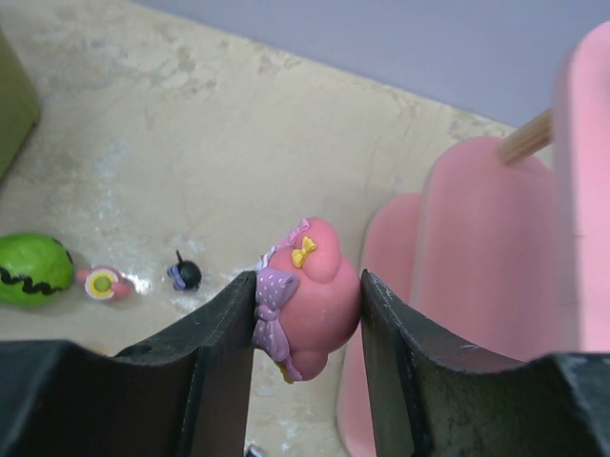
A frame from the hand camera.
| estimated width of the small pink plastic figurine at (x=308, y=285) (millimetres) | 45 |
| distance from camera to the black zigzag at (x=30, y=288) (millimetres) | 379 |
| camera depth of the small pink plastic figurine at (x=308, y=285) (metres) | 0.13 |
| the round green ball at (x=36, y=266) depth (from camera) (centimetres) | 38 |
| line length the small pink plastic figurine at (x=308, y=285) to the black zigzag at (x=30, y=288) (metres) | 0.38 |
